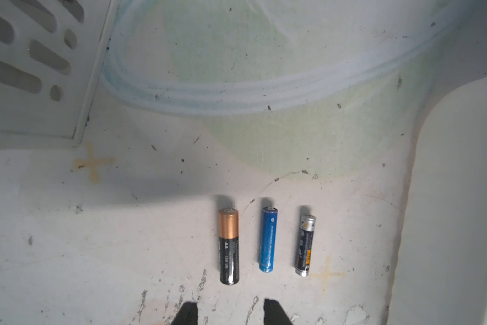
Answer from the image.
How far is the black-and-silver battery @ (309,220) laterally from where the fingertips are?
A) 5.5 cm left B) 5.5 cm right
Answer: B)
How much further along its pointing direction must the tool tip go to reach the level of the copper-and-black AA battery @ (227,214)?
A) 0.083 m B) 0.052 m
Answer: B)
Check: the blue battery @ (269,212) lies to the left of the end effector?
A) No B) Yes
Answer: A)
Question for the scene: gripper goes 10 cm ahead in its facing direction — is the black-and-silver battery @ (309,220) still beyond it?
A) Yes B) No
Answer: B)
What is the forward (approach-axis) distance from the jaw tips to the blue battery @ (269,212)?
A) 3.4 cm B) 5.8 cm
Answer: B)
